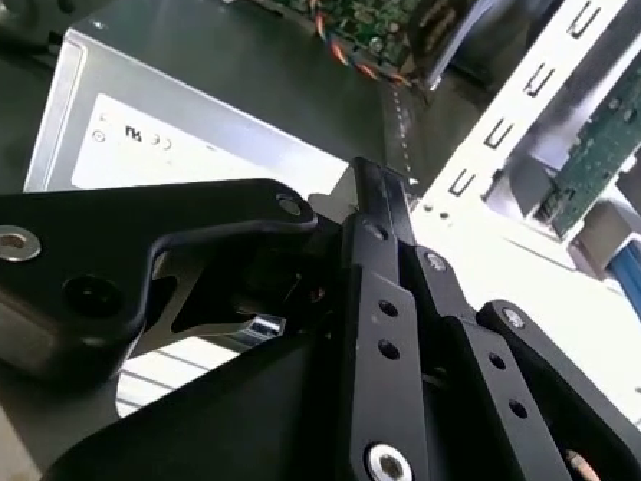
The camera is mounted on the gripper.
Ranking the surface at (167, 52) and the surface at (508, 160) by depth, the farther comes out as the surface at (508, 160).
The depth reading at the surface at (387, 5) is 0.316 meters.
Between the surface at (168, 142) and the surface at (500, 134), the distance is 0.122 meters.
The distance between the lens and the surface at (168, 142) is 0.217 meters.
